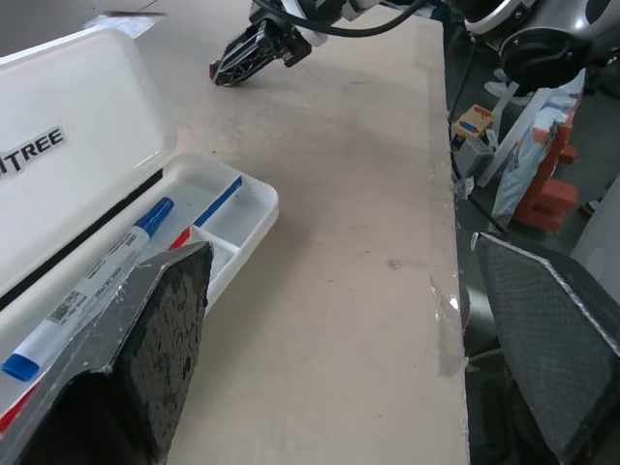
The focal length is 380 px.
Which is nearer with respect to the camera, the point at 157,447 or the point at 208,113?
the point at 157,447

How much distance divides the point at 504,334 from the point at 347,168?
0.824 feet

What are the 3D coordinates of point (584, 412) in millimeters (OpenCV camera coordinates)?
(45, 29, 62)

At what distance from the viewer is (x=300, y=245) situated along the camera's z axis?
0.261 m

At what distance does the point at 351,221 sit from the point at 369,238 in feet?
0.064

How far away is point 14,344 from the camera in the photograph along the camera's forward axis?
18.2 centimetres

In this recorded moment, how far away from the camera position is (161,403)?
2.72 inches

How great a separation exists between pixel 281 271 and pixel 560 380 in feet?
0.611

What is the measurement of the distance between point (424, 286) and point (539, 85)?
0.691 feet

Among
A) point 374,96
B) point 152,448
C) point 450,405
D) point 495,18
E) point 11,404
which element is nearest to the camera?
point 152,448

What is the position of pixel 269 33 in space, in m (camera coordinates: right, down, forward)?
(-0.036, -0.174, 0.331)

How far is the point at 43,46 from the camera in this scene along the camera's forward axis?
0.669 ft

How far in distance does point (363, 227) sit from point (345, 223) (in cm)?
1.4

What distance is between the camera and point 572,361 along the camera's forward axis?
65mm

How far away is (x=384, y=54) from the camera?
1.610ft

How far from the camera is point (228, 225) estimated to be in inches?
10.17

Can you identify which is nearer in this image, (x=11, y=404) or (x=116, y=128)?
(x=11, y=404)

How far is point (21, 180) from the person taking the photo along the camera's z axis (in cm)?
19.0

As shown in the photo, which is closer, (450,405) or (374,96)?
(450,405)

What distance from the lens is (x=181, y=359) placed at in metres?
0.080

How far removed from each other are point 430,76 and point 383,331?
366 mm

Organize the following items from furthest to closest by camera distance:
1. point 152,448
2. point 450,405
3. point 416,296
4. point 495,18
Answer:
point 495,18 > point 416,296 > point 450,405 > point 152,448

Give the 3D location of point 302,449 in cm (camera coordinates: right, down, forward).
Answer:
(-0.4, 10.2, 17.9)
